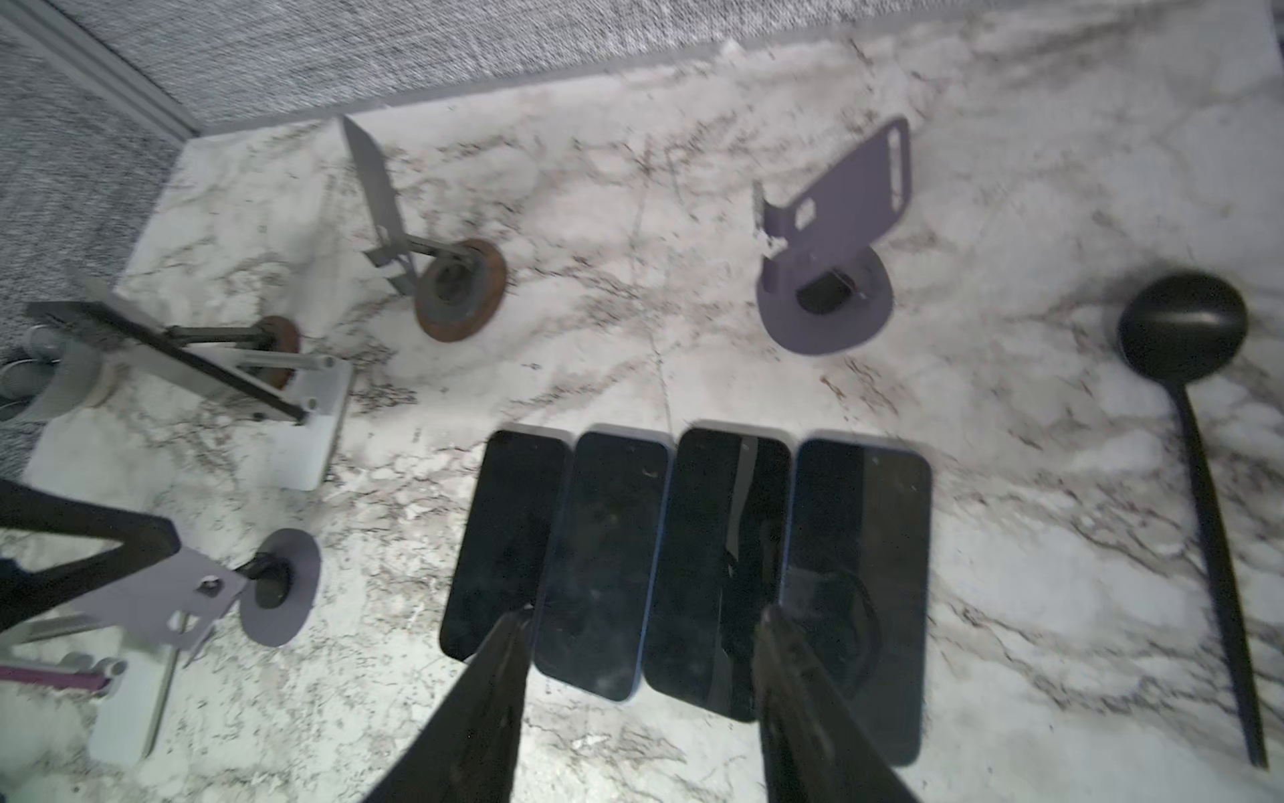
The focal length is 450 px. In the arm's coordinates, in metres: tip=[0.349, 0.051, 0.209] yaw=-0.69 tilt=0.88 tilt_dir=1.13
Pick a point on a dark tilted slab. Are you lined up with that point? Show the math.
Dark tilted slab: pixel (166, 362)
Going straight down, the gripper lands at: (709, 596)
Offset right in the image: about -0.335 m
Offset up in the image: about 0.134 m
Image right, in the arm's axes = (cos(yaw), sin(yaw)) = (cos(-0.69), sin(-0.69)) = (0.771, -0.637)
Image up, in the arm's axes = (-sin(yaw), cos(yaw)) = (0.637, 0.771)
Move = offset right * image right + offset up * image up = -0.335 * (0.771, -0.637) + 0.134 * (0.637, 0.771) = (-0.173, 0.317) m
Goal = tip + move = (0.349, 0.051) + (-0.173, 0.317) = (0.176, 0.368) m
Length of the move = sqrt((-0.173)^2 + 0.317^2) = 0.361 m
Lined up (within 0.02 m)? 0.361 >= 0.02, so no
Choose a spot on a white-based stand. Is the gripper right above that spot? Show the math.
White-based stand: pixel (298, 430)
Going straight down, the gripper lands at: (709, 596)
Offset right in the image: about -0.357 m
Offset up in the image: about 0.124 m
Image right, in the arm's axes = (cos(yaw), sin(yaw)) = (cos(-0.69), sin(-0.69)) = (0.771, -0.637)
Image up, in the arm's axes = (-sin(yaw), cos(yaw)) = (0.637, 0.771)
Move = offset right * image right + offset up * image up = -0.357 * (0.771, -0.637) + 0.124 * (0.637, 0.771) = (-0.196, 0.323) m
Goal = tip + move = (0.349, 0.051) + (-0.196, 0.323) = (0.153, 0.374) m
Length of the move = sqrt((-0.196)^2 + 0.323^2) = 0.378 m
Lined up (within 0.02 m)? 0.378 >= 0.02, so no
